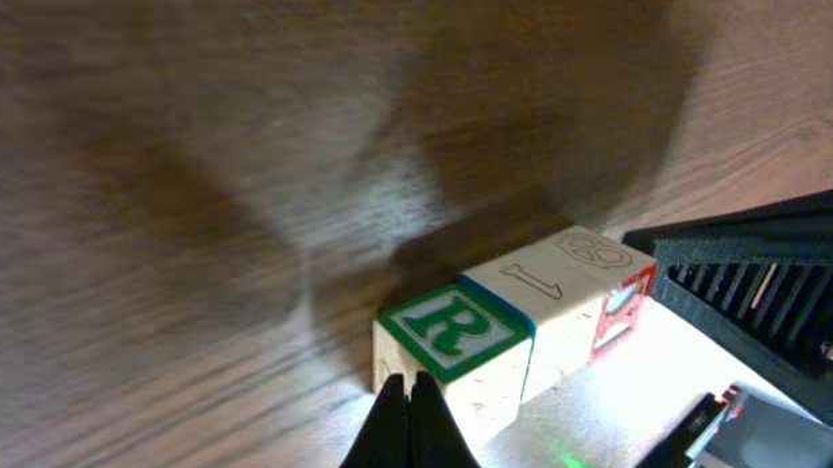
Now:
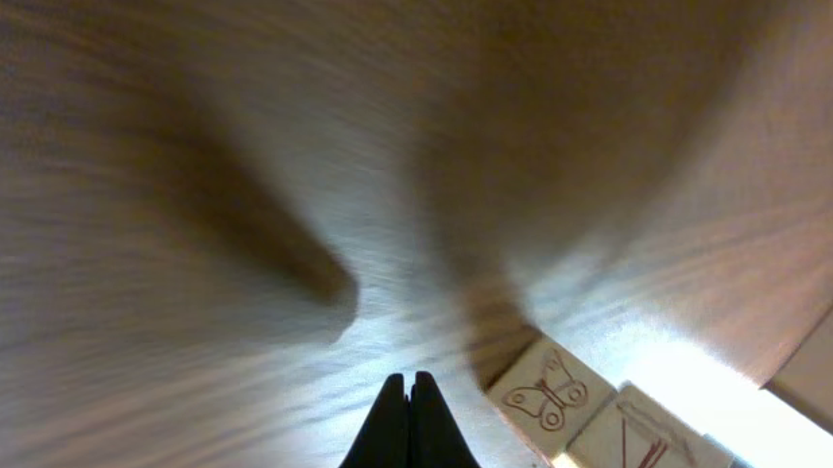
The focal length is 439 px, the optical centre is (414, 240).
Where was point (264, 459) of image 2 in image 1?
out of view
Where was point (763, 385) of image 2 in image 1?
hidden
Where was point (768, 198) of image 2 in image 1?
[692, 147]
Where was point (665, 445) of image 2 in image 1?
moved
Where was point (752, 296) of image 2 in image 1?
hidden
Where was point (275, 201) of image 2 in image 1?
moved
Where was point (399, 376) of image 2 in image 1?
on the gripper
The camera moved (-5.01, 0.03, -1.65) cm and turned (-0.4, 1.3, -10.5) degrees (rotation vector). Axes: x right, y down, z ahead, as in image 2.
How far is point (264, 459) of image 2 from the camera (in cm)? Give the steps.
In image 1: out of view, so can't triangulate
Depth: about 10.7 cm
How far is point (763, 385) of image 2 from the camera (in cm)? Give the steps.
In image 1: hidden, so can't triangulate
Depth: about 68.3 cm
